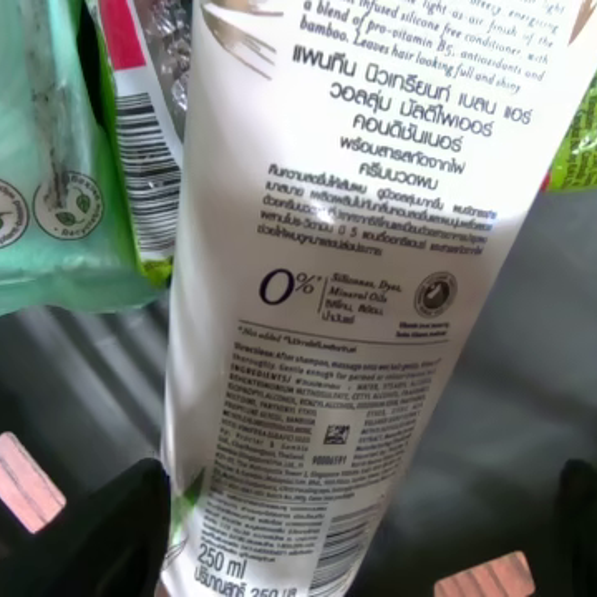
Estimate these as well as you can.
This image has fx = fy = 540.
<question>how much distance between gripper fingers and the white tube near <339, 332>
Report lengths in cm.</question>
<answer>3.0</answer>
